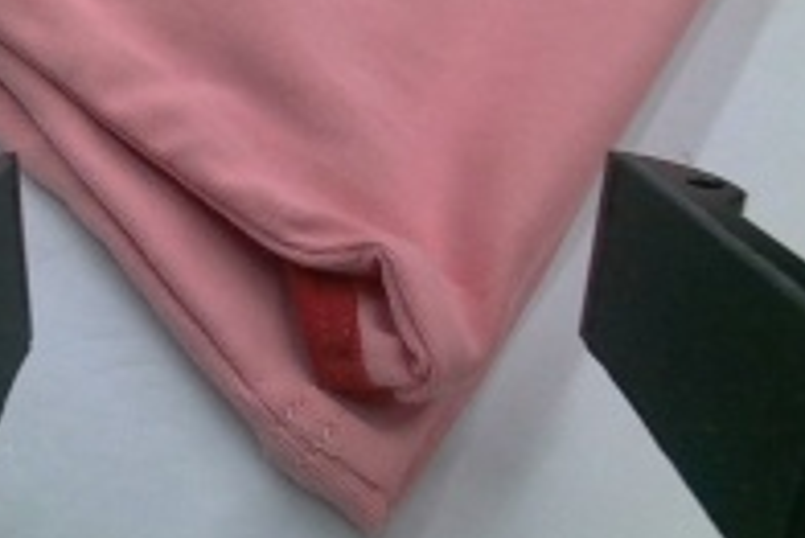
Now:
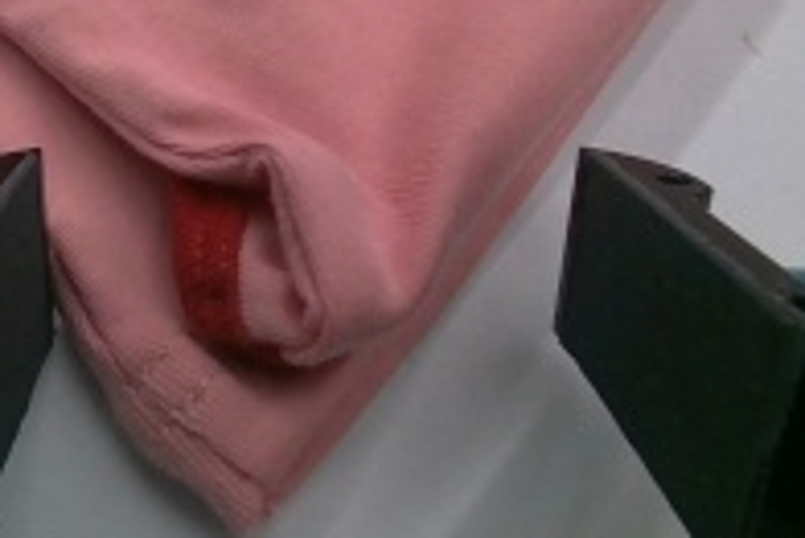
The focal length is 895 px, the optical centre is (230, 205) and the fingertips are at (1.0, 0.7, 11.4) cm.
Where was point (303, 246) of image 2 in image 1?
[411, 316]
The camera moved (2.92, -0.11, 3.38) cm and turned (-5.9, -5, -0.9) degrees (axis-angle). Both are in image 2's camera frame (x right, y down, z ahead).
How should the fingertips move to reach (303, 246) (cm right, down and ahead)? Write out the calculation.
Same point in image 1: (411, 316)
Lens distortion: small
Corrected for the turn = (411, 316) rotated by (5.9, 5, 0.9) degrees = (491, 228)
Disparity in x = 491 − 303 = 188 px
Pixels from centre = 491 − 230 = 261 px
Depth = (focal length × move right − pixels from centre × move ahead) ÷ disparity = (895 × 2.92 − 261 × 3.38) ÷ 188 = (2613.4 − 882.18) ÷ 188 = 1731.22 ÷ 188 = 9.2 cm
Right of the camera = (x − centre x) × depth ÷ focal length = (303 − 230) × 9.2 ÷ 895 = 0.8 cm
Down from the camera = (y − centre y) × depth ÷ focal length = (246 − 205) × 9.2 ÷ 895 = 0.4 cm
From the fingertips = (right, down, depth) − fingertips = (0.8, 0.4, 9.2) − (1.0, 0.7, 11.4) = (-0.2, -0.3, -2.2) cm
Between the fingers? yes
